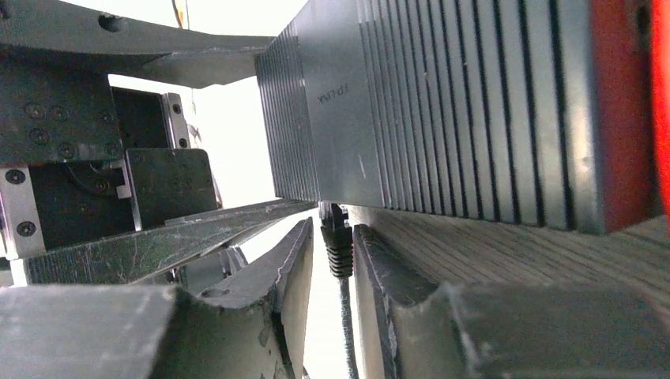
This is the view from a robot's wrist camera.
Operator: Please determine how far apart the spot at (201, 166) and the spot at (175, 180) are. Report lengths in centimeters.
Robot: 1.9 cm.
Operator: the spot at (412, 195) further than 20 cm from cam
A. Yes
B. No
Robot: B.
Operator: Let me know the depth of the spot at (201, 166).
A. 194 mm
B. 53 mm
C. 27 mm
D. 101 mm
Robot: A.
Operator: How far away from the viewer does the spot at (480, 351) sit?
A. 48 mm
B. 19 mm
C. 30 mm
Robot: C.
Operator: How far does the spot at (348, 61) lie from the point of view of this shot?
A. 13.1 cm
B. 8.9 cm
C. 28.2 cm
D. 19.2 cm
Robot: B.
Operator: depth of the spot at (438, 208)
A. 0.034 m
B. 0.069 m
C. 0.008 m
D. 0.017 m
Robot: B.
